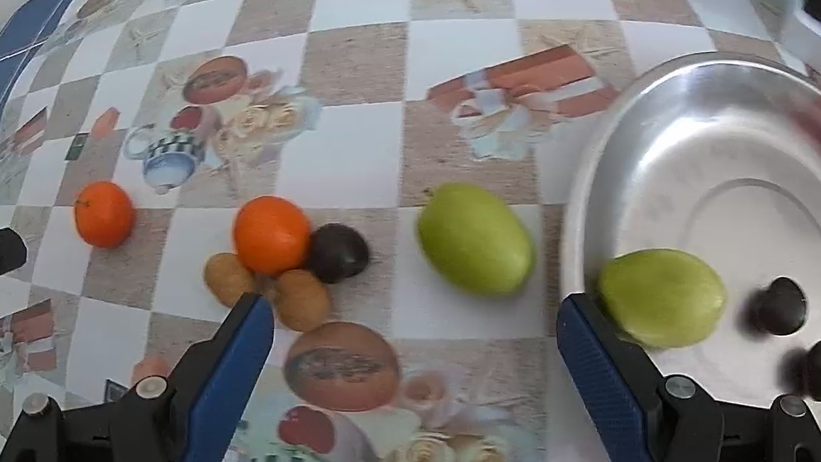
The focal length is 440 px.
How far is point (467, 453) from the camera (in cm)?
14.9
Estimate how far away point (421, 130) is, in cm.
22.0
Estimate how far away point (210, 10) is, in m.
0.301
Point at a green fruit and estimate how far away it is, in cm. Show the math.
Location: (475, 242)
Edge pixels: (425, 205), (527, 277)
Size in pixels = √((527 - 425)² + (277 - 205)²) = 125 px
Real size ≈ 4.7 cm
Distance = focal length · real size / size in pixels = 440 · 4.7 / 125 = 16.5 cm
